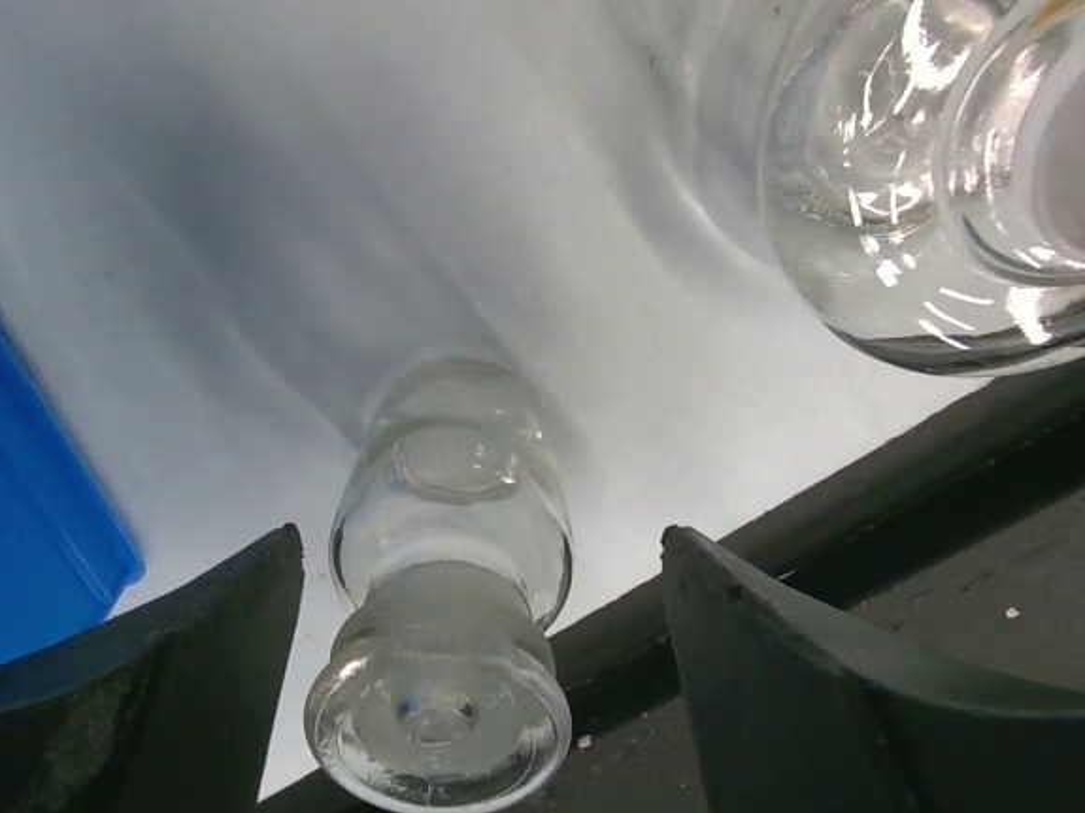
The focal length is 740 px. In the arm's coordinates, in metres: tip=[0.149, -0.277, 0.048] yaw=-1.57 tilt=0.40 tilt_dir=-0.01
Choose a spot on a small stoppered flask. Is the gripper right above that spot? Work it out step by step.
Small stoppered flask: pixel (444, 566)
Going straight down, the gripper lands at: (478, 546)
Error right in the picture ≈ -0.005 m
Error up in the picture ≈ 0.015 m, ignoring height (the point only appears below the landing spot because of the viewpoint)
Picture right, in the arm's axes = (cos(yaw), sin(yaw)) = (cos(-1.57), sin(-1.57)) = (0.001, -1.000)
Picture up, in the arm's axes = (-sin(yaw), cos(yaw)) = (1.000, 0.001)
Move = error right * picture right + error up * picture up = -0.005 * (0.001, -1.000) + 0.015 * (1.000, 0.001) = (0.015, 0.005) m
Goal = tip + move = (0.149, -0.277) + (0.015, 0.005) = (0.164, -0.272) m
Distance to move = sqrt(0.015^2 + 0.005^2) = 0.016 m
Lined up (within 0.02 m)? 0.016 < 0.02, so yes
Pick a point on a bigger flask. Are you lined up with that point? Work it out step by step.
Bigger flask: pixel (934, 170)
Going straight down, the gripper lands at: (478, 546)
Error right in the picture ≈ 0.064 m
Error up in the picture ≈ 0.073 m
Picture right, in the arm's axes = (cos(yaw), sin(yaw)) = (cos(-1.57), sin(-1.57)) = (0.001, -1.000)
Picture up, in the arm's axes = (-sin(yaw), cos(yaw)) = (1.000, 0.001)
Move = error right * picture right + error up * picture up = 0.064 * (0.001, -1.000) + 0.073 * (1.000, 0.001) = (0.073, -0.064) m
Goal = tip + move = (0.149, -0.277) + (0.073, -0.064) = (0.222, -0.341) m
Distance to move = sqrt(0.073^2 + (-0.064)^2) = 0.097 m
Lined up (within 0.02 m)? 0.097 >= 0.02, so no
